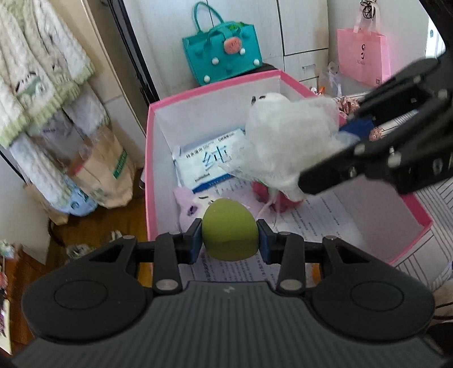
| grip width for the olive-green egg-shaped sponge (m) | 0.036 |
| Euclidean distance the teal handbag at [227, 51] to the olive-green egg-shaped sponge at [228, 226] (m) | 0.765 |
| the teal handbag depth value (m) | 0.709 |
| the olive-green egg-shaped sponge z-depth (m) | 0.131 |
